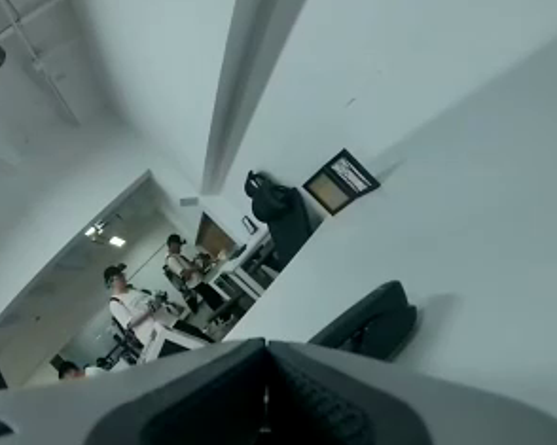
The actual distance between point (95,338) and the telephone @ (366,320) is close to 504 cm.
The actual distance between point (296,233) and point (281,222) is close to 16 cm.
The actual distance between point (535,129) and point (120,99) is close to 285 cm.
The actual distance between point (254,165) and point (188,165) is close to 81 cm.
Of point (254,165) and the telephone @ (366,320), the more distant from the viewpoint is point (254,165).
